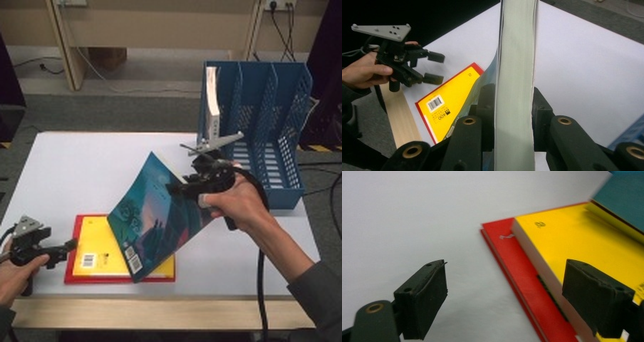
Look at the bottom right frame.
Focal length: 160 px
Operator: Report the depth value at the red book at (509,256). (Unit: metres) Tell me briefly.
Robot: Measured from the camera, the red book at (509,256) is 0.139m away.
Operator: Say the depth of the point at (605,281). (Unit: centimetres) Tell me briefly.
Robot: The point at (605,281) sits 6.1cm from the camera.
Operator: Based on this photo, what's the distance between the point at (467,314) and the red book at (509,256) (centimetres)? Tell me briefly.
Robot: The distance of the point at (467,314) from the red book at (509,256) is about 6.0cm.
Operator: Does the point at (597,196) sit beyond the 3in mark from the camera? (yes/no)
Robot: yes
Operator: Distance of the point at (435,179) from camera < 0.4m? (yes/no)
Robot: yes
